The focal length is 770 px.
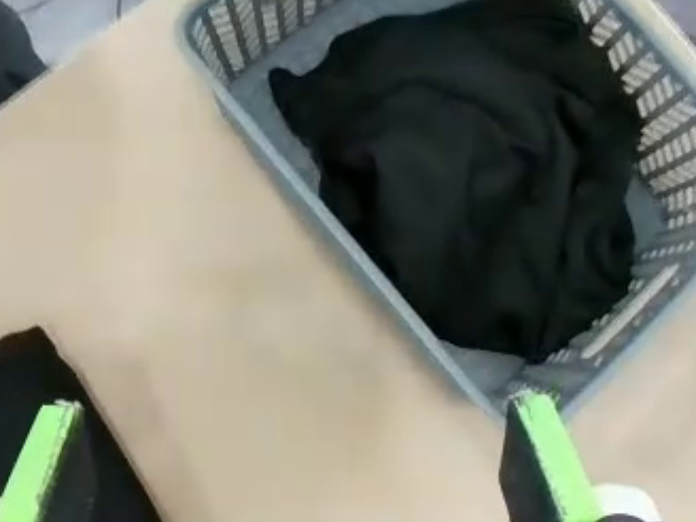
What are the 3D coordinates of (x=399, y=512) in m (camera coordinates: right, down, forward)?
(0.036, 0.168, 0.494)

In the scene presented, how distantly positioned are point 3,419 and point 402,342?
260 millimetres

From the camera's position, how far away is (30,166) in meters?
0.504

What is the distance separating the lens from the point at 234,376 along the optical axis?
497 millimetres

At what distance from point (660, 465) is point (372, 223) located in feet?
0.931

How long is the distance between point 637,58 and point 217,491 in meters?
0.384

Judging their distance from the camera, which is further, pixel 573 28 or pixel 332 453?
pixel 332 453

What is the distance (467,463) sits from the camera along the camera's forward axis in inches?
19.72

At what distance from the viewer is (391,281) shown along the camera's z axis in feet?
1.403

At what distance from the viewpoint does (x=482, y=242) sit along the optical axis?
18.14 inches

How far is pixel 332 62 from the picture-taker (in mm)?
503

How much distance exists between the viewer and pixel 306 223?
513 millimetres

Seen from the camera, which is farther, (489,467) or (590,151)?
(489,467)

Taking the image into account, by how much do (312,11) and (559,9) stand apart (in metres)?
0.175

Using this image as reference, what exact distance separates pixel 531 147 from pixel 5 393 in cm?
35.0

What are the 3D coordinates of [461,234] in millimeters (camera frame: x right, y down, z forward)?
(66, -15, 440)

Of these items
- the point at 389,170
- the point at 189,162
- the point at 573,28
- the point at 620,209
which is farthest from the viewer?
the point at 189,162

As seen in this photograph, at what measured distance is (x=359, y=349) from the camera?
505 mm

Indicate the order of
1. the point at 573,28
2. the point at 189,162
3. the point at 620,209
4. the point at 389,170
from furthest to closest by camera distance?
1. the point at 189,162
2. the point at 620,209
3. the point at 573,28
4. the point at 389,170

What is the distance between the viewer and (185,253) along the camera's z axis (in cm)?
50.5

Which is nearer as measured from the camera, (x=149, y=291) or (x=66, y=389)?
(x=66, y=389)

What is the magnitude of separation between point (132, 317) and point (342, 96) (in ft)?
0.659

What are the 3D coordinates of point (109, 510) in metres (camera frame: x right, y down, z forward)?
(-0.144, 0.158, 0.444)
